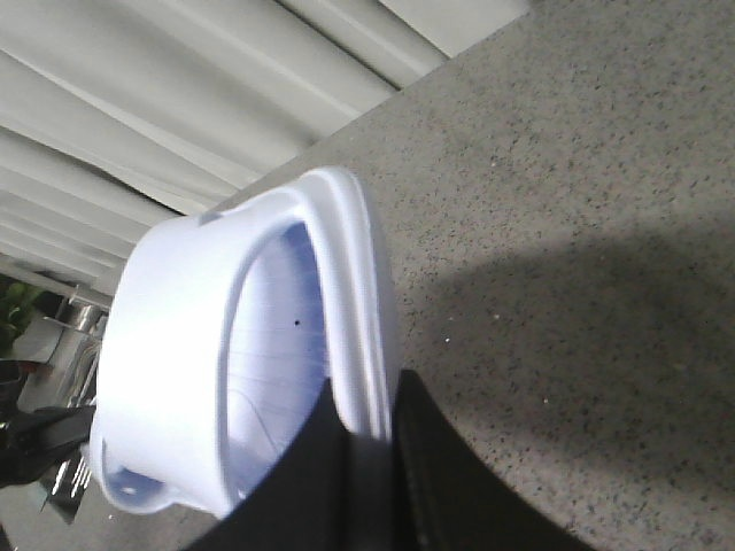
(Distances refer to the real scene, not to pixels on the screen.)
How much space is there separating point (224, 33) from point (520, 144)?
326 millimetres

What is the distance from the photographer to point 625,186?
299mm

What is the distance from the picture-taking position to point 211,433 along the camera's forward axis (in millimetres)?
118

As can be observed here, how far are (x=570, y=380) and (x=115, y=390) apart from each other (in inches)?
8.39

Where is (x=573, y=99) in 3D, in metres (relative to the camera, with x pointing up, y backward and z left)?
(0.104, -0.359, -0.128)

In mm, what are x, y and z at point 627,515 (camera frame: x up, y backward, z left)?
(-102, -230, -103)

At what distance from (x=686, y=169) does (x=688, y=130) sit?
0.023 m

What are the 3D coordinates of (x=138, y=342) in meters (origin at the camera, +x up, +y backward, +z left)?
(-0.019, -0.134, 0.055)

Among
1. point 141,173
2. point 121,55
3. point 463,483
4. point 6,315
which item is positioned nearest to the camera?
point 463,483

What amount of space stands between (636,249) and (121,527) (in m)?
0.652

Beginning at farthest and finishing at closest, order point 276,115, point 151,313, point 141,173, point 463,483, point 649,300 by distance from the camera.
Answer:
point 141,173 → point 276,115 → point 649,300 → point 151,313 → point 463,483

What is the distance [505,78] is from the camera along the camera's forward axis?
427mm

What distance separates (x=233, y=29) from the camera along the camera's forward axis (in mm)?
535

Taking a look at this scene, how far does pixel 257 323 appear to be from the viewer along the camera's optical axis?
0.166m

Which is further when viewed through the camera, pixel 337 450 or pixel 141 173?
pixel 141 173

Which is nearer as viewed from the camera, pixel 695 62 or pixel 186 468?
pixel 186 468

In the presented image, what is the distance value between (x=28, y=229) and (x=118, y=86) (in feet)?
2.780

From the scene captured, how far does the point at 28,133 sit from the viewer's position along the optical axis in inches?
32.54

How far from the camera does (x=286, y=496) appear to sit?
7.1cm

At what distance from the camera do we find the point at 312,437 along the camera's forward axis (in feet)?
0.289

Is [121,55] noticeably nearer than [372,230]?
No

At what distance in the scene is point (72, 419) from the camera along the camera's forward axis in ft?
1.579

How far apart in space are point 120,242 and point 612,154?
115.8 centimetres
